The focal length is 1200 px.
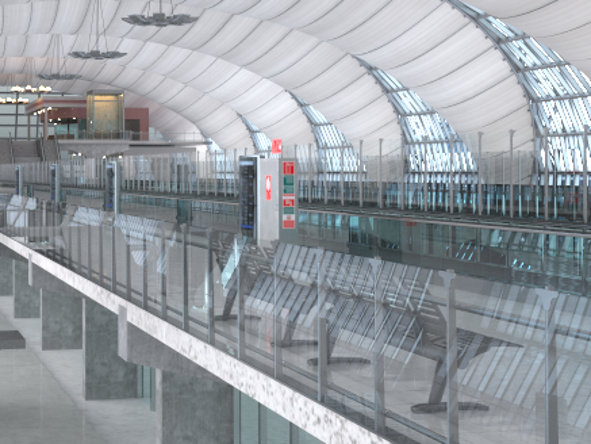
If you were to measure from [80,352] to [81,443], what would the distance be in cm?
1520

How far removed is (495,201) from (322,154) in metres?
7.52

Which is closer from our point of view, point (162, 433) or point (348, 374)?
point (348, 374)

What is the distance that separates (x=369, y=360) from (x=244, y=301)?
8.70 feet

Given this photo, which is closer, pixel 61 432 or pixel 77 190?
pixel 61 432

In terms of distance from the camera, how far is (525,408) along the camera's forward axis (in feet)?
19.0

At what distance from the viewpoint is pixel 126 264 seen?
14757mm

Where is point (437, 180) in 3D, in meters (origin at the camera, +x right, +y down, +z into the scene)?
(2.38, -0.71, 20.81)

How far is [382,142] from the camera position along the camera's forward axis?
75.3 feet

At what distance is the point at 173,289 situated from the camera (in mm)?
12394

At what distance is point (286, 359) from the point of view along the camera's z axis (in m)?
9.04

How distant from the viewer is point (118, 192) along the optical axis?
3449 centimetres

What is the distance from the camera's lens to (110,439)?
29.9 meters

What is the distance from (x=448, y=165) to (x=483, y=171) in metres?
1.21

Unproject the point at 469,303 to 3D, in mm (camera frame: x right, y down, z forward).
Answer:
(876, 412, 6293)

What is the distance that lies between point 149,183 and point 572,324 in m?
37.4

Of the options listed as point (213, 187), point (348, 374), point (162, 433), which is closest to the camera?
point (348, 374)

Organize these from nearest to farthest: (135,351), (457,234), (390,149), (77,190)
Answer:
(135,351) < (457,234) < (390,149) < (77,190)

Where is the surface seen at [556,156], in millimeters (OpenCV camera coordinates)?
(3602, -928, 17292)

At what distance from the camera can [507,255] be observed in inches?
611

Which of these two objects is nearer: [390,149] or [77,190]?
[390,149]

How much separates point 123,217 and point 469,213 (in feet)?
22.6

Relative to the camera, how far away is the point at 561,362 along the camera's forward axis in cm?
550
